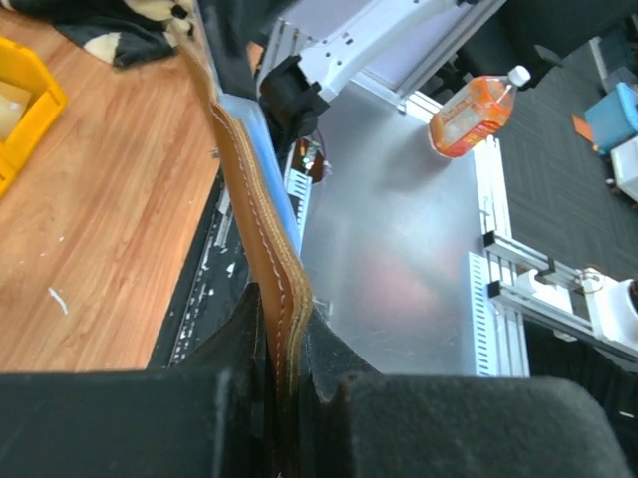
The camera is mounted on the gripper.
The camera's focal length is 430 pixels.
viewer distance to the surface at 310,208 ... 66.5 cm.
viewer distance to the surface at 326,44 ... 54.0 cm.
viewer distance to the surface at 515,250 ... 85.6 cm.
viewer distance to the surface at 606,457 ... 3.2 cm.
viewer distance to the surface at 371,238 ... 70.5 cm.
